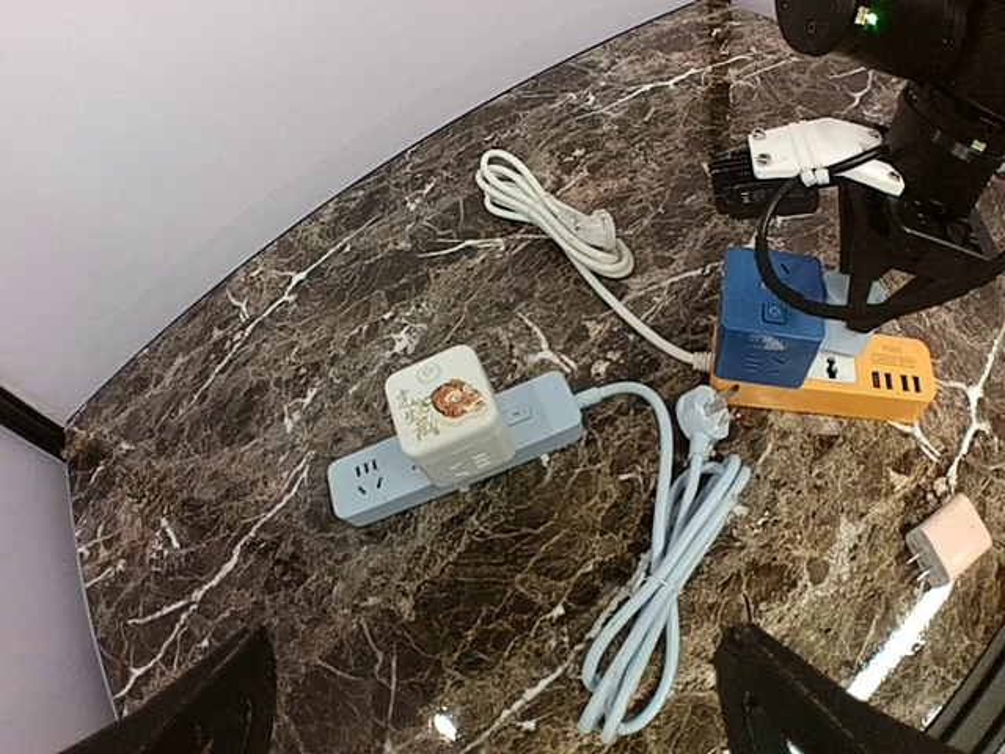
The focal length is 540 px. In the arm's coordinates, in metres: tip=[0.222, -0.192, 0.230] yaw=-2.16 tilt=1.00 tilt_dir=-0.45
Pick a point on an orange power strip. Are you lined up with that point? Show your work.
Orange power strip: at (891, 388)
Spot straight below the gripper: (580, 675)
Offset right in the image ≈ 0.216 m
Offset up in the image ≈ 0.139 m
Image right, in the arm's axes = (cos(yaw), sin(yaw)) = (cos(-2.16), sin(-2.16)) = (-0.556, -0.831)
Image up, in the arm's axes = (-sin(yaw), cos(yaw)) = (0.831, -0.556)
Move = offset right * image right + offset up * image up = 0.216 * (-0.556, -0.831) + 0.139 * (0.831, -0.556) = (-0.005, -0.257) m
Target = tip + move = (0.222, -0.192) + (-0.005, -0.257) = (0.217, -0.449) m
Distance to move = sqrt((-0.005)^2 + (-0.257)^2) = 0.257 m
Lined up (within 0.02 m)? 0.257 >= 0.02, so no
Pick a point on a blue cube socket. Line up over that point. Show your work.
Blue cube socket: at (770, 341)
Spot straight below the gripper: (580, 675)
Offset right in the image ≈ 0.120 m
Offset up in the image ≈ 0.153 m
Image right, in the arm's axes = (cos(yaw), sin(yaw)) = (cos(-2.16), sin(-2.16)) = (-0.556, -0.831)
Image up, in the arm's axes = (-sin(yaw), cos(yaw)) = (0.831, -0.556)
Move = offset right * image right + offset up * image up = 0.120 * (-0.556, -0.831) + 0.153 * (0.831, -0.556) = (0.060, -0.185) m
Target = tip + move = (0.222, -0.192) + (0.060, -0.185) = (0.282, -0.377) m
Distance to move = sqrt(0.060^2 + (-0.185)^2) = 0.194 m
Lined up already (within 0.02 m)? 0.194 >= 0.02, so no
